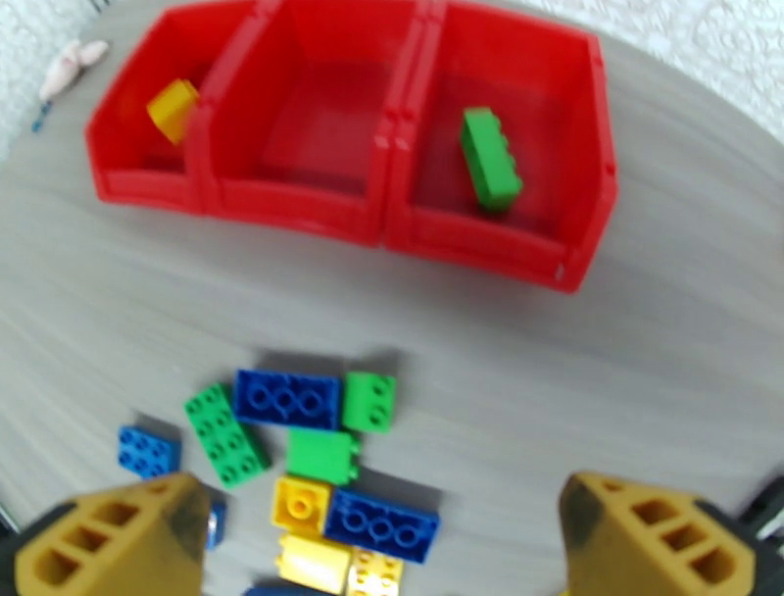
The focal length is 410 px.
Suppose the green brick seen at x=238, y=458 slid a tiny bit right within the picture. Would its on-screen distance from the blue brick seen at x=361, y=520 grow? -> No.
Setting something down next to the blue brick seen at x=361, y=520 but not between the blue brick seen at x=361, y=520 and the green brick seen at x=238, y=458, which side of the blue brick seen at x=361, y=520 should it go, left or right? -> Right.
